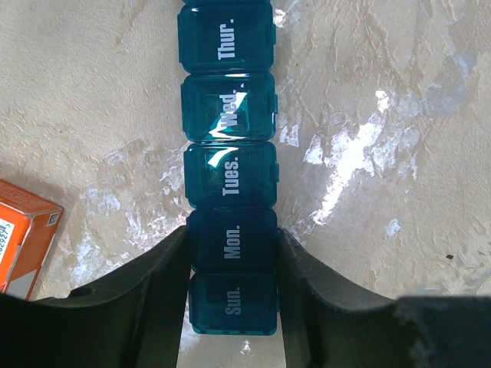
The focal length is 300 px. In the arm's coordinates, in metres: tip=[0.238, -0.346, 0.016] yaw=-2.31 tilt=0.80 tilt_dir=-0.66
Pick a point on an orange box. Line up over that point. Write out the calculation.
Orange box: at (29, 218)
Spot straight below the gripper: (233, 235)
Offset right in the image: about -0.090 m
Offset up in the image: about 0.010 m
Image right, in the arm's axes = (cos(yaw), sin(yaw)) = (cos(-2.31), sin(-2.31)) = (-0.674, -0.739)
Image up, in the arm's axes = (-sin(yaw), cos(yaw)) = (0.739, -0.674)
Move = offset right * image right + offset up * image up = -0.090 * (-0.674, -0.739) + 0.010 * (0.739, -0.674) = (0.068, 0.060) m
Target = tip + move = (0.238, -0.346) + (0.068, 0.060) = (0.306, -0.286) m
Length of the move = sqrt(0.068^2 + 0.060^2) = 0.091 m
Lined up before moving (within 0.02 m)? 0.091 >= 0.02, so no
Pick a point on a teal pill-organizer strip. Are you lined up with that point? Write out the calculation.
Teal pill-organizer strip: at (229, 106)
Spot straight below the gripper: (233, 235)
Offset right in the image: about 0.001 m
Offset up in the image: about 0.059 m
Image right, in the arm's axes = (cos(yaw), sin(yaw)) = (cos(-2.31), sin(-2.31)) = (-0.674, -0.739)
Image up, in the arm's axes = (-sin(yaw), cos(yaw)) = (0.739, -0.674)
Move = offset right * image right + offset up * image up = 0.001 * (-0.674, -0.739) + 0.059 * (0.739, -0.674) = (0.043, -0.041) m
Target = tip + move = (0.238, -0.346) + (0.043, -0.041) = (0.281, -0.387) m
Length of the move = sqrt(0.043^2 + (-0.041)^2) = 0.059 m
Lined up (within 0.02 m)? 0.059 >= 0.02, so no
